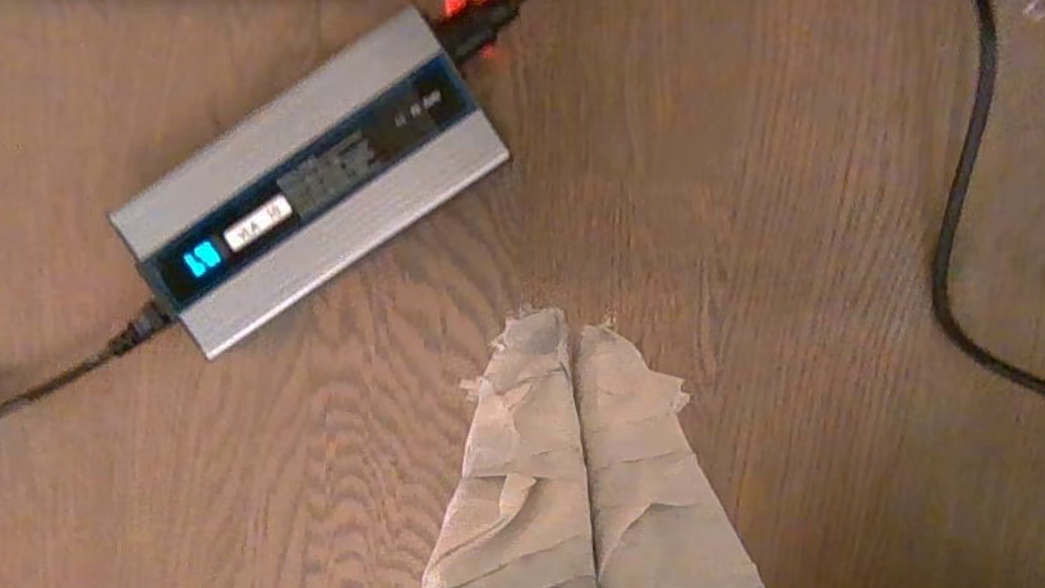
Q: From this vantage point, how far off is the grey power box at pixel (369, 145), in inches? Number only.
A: 18.9
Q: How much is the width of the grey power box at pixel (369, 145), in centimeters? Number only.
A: 10.2
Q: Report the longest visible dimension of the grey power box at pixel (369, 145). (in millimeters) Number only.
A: 220
